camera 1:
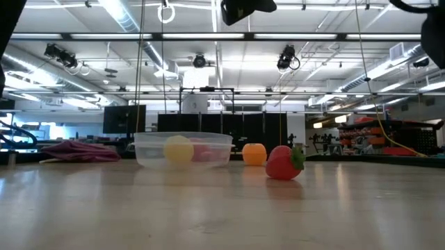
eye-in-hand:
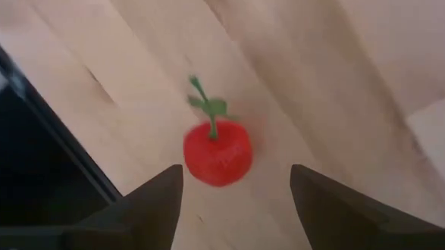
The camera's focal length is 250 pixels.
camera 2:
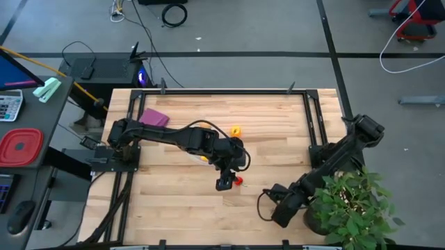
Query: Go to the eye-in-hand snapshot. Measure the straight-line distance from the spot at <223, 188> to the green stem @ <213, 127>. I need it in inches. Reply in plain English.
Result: I'd say 2.6 inches.
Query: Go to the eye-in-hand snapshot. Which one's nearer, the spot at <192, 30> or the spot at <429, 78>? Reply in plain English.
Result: The spot at <429, 78> is nearer the lens.
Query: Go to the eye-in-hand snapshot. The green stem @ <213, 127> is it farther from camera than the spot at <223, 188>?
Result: no
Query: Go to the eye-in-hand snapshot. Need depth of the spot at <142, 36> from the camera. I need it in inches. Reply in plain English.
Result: Approximately 6.2 inches.
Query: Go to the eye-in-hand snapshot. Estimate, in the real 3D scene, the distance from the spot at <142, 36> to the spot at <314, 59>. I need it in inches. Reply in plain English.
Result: 4.2 inches
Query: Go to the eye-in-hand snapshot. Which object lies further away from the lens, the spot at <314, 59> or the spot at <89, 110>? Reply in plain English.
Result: I'd go with the spot at <89, 110>.
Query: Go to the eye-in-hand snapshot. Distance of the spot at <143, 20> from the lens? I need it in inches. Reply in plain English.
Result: It's 6.1 inches away.
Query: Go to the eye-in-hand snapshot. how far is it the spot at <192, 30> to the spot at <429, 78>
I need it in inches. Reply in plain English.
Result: Around 5.0 inches.
